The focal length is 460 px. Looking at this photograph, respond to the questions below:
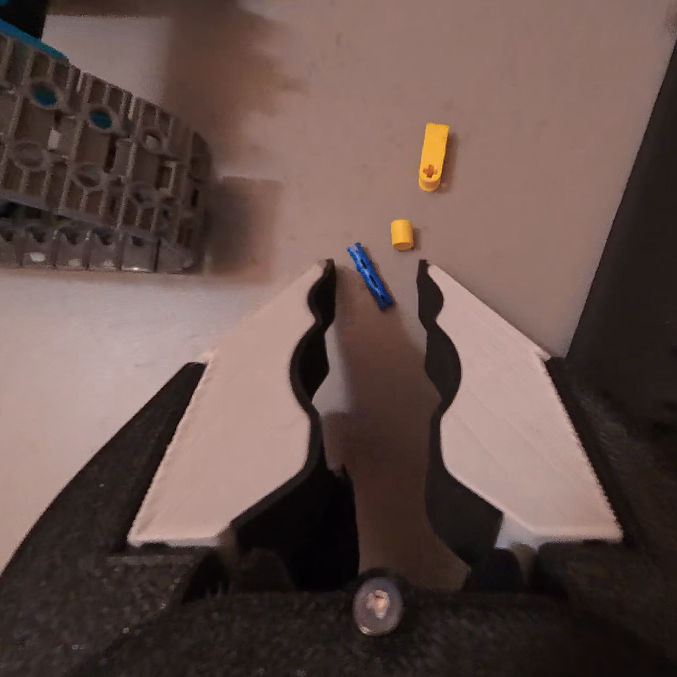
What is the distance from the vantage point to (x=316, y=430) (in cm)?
8.0

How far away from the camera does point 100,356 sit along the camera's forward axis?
16.6 cm

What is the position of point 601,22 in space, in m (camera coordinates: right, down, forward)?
(0.098, -0.118, 0.153)

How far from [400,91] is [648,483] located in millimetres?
151

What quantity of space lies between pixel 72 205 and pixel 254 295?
6.0 cm

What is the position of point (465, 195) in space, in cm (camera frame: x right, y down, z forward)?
(4.6, -5.1, 15.3)

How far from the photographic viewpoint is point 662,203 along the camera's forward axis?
12.7 centimetres

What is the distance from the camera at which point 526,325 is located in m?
0.145

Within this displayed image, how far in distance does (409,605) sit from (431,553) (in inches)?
3.77

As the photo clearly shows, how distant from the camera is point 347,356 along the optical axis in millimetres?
153

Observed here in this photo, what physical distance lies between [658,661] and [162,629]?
53mm

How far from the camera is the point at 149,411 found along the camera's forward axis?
0.285 ft

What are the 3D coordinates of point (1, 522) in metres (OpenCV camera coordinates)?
(-0.106, 0.058, 0.163)

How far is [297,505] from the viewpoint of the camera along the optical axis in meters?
0.072

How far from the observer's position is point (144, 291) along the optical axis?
0.549ft

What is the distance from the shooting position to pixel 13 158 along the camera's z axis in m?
0.109
